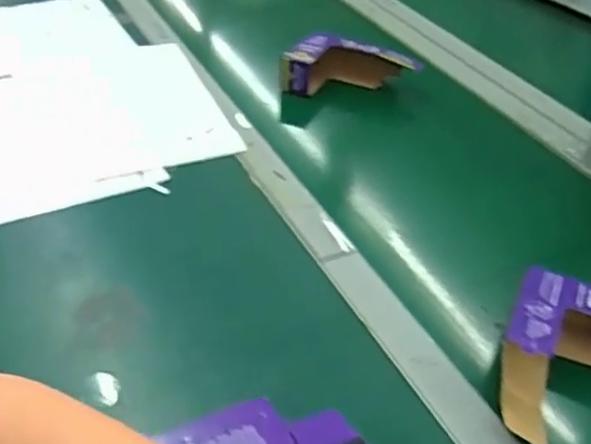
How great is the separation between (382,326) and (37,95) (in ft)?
1.73

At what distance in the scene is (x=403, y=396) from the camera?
1.569ft

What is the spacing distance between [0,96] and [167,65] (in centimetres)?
20.8

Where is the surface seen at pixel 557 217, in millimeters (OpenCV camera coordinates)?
(343, -6, 858)

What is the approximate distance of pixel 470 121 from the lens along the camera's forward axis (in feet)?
2.79

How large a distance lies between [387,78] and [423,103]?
61 mm

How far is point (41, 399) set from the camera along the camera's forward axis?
0.29m

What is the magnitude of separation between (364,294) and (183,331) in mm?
155

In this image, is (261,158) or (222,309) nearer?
(222,309)

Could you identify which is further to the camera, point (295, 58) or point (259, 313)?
point (295, 58)

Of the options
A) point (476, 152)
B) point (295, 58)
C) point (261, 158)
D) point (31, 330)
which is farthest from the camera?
point (476, 152)

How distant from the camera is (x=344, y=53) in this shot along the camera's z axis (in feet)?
2.65

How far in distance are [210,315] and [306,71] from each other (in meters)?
0.38

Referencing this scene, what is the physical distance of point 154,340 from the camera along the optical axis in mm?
508

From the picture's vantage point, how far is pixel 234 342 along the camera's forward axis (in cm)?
51.5

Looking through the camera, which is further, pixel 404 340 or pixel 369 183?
pixel 369 183

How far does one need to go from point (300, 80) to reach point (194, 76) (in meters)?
0.13

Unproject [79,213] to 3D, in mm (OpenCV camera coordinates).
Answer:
(-205, -8, 607)

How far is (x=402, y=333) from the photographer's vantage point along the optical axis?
523mm

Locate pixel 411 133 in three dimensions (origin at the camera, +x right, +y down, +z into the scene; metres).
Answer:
(0.158, -0.120, 0.884)

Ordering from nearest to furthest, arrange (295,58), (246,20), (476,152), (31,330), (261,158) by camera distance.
(31,330), (261,158), (295,58), (476,152), (246,20)

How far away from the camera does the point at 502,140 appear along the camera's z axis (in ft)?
2.79

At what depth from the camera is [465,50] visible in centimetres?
99.4
